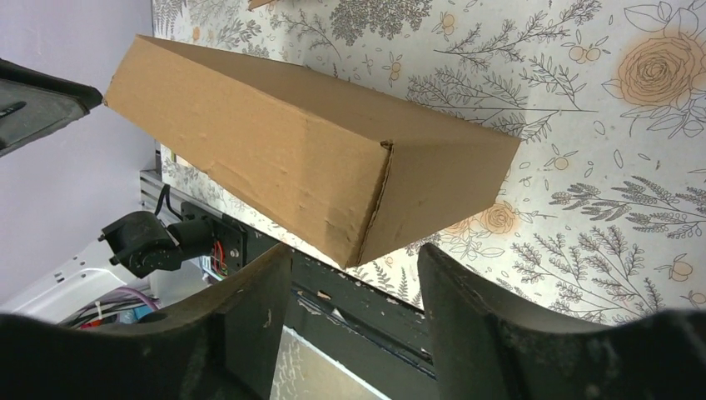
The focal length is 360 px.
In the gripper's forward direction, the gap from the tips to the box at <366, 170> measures 2.6 cm.
